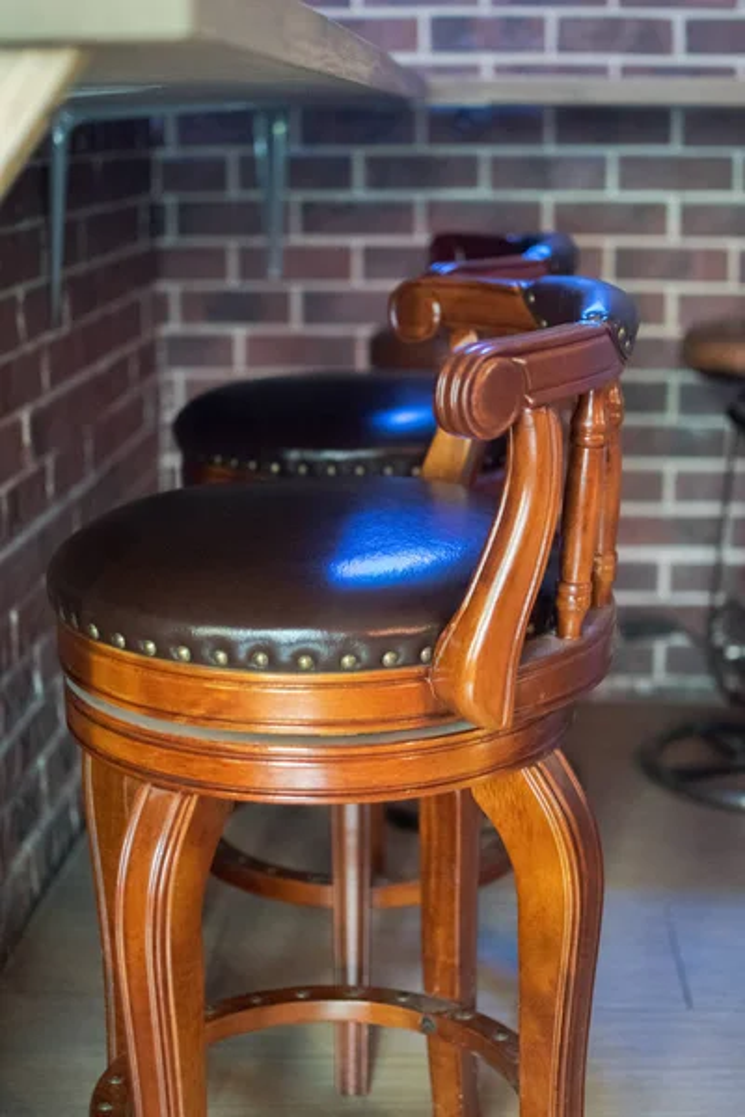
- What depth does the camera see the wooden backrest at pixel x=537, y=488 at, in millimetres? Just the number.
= 1774
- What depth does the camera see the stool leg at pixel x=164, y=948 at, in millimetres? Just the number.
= 1899
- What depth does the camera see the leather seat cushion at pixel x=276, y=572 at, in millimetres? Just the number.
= 1855
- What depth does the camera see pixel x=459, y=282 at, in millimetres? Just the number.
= 2223
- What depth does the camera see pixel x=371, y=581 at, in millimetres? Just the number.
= 1837
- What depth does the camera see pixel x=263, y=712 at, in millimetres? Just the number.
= 1798
